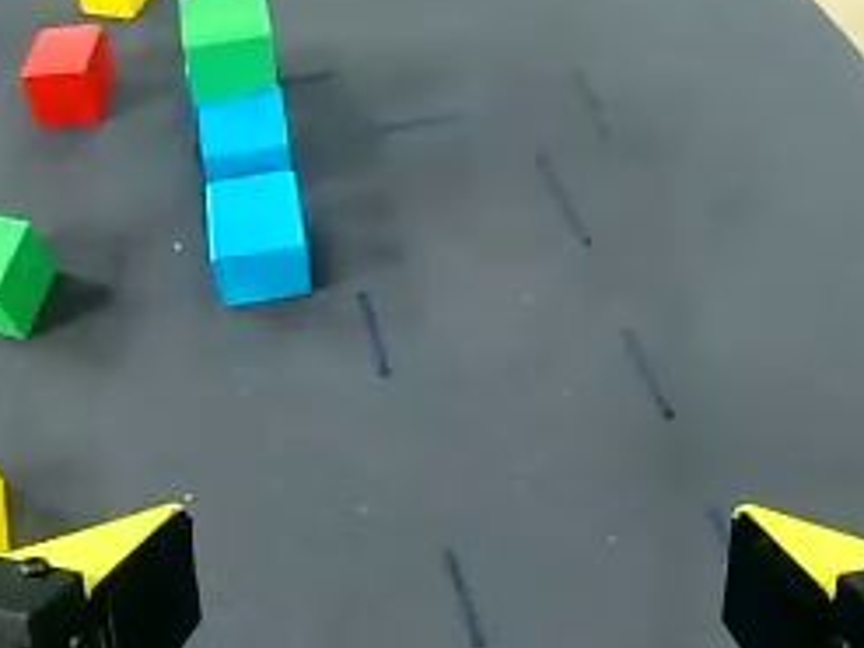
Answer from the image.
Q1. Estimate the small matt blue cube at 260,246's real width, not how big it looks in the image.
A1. 2.9 cm wide.

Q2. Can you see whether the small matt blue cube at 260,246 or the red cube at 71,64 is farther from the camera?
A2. the red cube

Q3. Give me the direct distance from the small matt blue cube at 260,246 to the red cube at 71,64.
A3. Roughly 12.3 cm.

